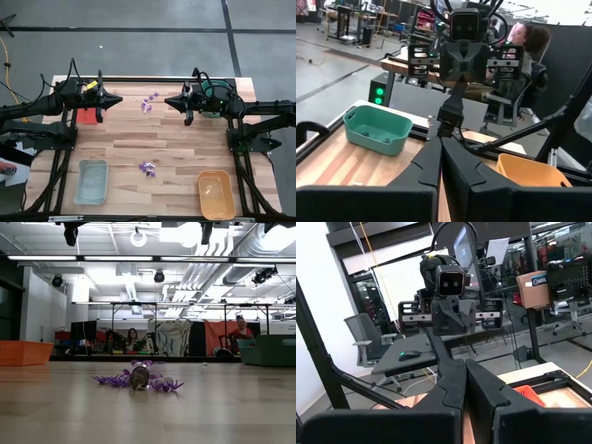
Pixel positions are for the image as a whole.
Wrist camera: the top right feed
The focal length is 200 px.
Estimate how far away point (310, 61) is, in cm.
383.5
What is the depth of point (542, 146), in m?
0.708
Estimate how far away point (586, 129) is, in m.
2.424
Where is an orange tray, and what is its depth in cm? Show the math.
Location: (532, 173)
Opposite edges: (497, 165), (570, 184)
Span in the image = sqrt((570 - 497)^2 + (184 - 165)^2) = 75 px
True span ≈ 22.4 cm
Depth = focal length * true span / span in the image = 200 * 22.4 / 75 = 59.7 cm
